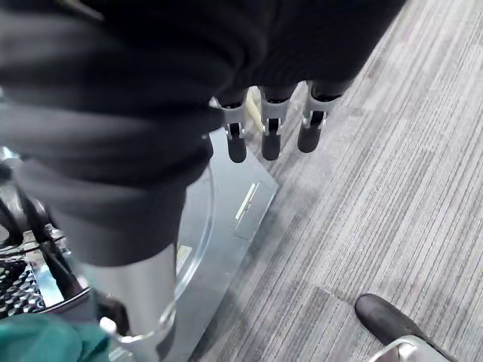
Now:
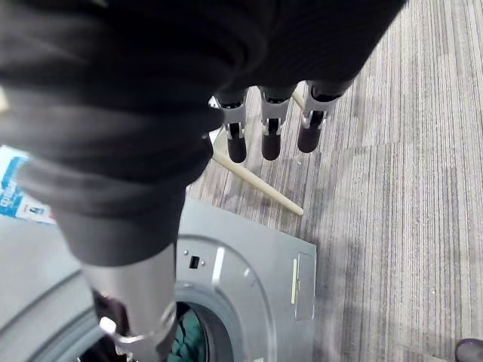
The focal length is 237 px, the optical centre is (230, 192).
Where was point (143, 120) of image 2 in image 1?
on the gripper
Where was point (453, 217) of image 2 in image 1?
[410, 194]
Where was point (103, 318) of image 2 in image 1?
on the gripper
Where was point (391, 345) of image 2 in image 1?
[306, 280]
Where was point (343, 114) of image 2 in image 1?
hidden
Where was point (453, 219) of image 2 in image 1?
[409, 196]
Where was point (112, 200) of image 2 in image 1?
on the gripper
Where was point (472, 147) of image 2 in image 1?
[458, 138]
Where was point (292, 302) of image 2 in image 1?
[236, 218]
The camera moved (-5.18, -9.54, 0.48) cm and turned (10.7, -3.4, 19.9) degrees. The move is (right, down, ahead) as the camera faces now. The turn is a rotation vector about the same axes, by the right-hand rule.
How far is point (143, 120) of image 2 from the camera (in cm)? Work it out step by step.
Match in image 1: it moves with the camera, so can't triangulate
Depth ≈ 4.9 cm
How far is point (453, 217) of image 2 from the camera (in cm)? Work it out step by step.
Match in image 1: (410, 194)
Lens distortion: small
Corrected for the turn = (410, 194) rotated by (-10.7, 3.4, -19.9) degrees = (429, 172)
Shift in y = 172 - 217 = -45 px
Pixels from centre = 172 - 192 = -20 px
Depth = (focal length * move down - pixels from centre * move ahead) / shift = (237 * (-9.54) - (-20) * 0.48) / (-45) = (-2260.98 - (-9.6)) / (-45) = -2251.38 / (-45) = 50.0 cm
